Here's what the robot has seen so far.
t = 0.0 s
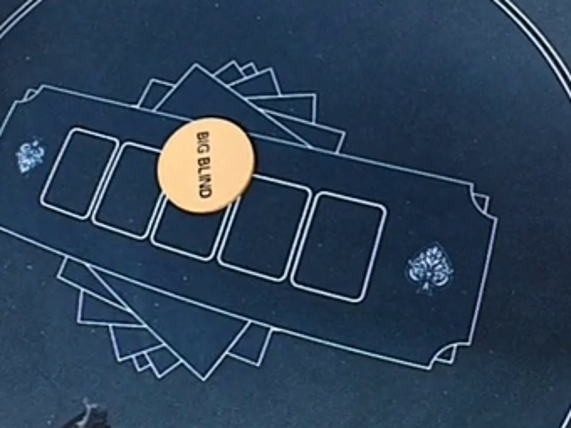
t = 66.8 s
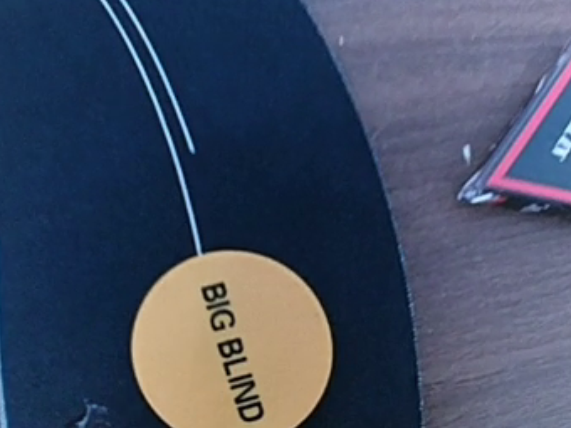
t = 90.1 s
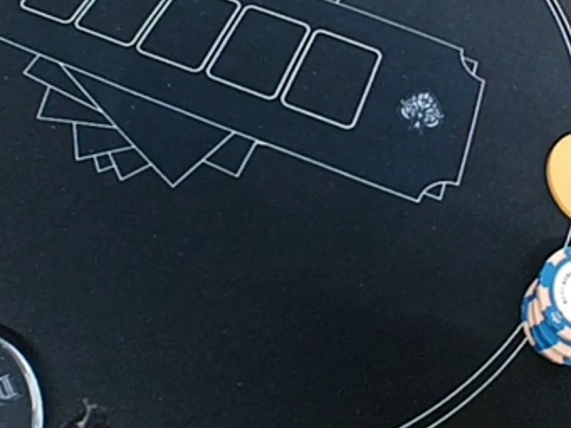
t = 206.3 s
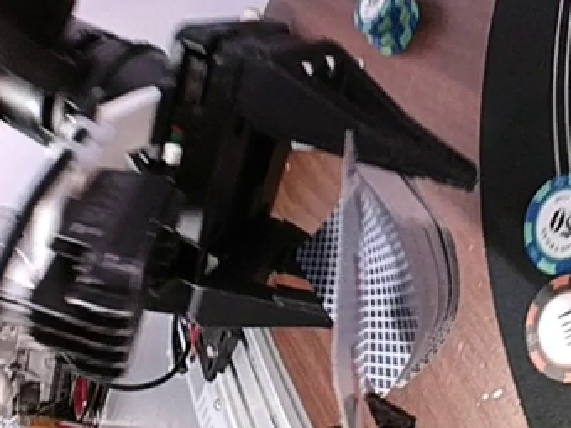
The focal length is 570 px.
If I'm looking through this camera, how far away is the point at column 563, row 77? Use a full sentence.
Measured from the camera, the point at column 563, row 77 is 22.0 cm away.

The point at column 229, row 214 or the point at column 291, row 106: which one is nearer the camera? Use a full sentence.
Of the point at column 229, row 214 and the point at column 291, row 106, the one in front from the camera's view is the point at column 291, row 106.

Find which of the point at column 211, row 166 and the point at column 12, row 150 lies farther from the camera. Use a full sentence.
Of the point at column 211, row 166 and the point at column 12, row 150, the camera is farther from the point at column 12, row 150.

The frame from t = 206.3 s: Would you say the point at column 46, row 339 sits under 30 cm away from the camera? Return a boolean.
true

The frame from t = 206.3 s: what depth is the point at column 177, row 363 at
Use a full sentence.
From the lens, the point at column 177, row 363 is about 58.5 cm away.

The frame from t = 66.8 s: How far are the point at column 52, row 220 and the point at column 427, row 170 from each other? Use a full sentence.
A straight line from the point at column 52, row 220 to the point at column 427, row 170 would be 10.2 cm long.

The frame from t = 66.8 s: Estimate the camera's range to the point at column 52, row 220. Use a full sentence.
The point at column 52, row 220 is at a depth of 14.3 cm.

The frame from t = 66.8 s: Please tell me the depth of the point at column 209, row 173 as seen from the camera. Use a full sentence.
Measured from the camera, the point at column 209, row 173 is 14.8 cm away.

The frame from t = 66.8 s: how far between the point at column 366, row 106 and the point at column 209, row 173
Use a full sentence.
Measured in 3D, the distance from the point at column 366, row 106 to the point at column 209, row 173 is 4.8 cm.

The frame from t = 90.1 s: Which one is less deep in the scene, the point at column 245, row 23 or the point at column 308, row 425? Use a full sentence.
In the comparison between the point at column 245, row 23 and the point at column 308, row 425, the closer to the camera is the point at column 308, row 425.

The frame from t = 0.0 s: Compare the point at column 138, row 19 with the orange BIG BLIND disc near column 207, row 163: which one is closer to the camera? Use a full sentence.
Measured from the camera, the closer of the point at column 138, row 19 and the orange BIG BLIND disc near column 207, row 163 is the orange BIG BLIND disc near column 207, row 163.

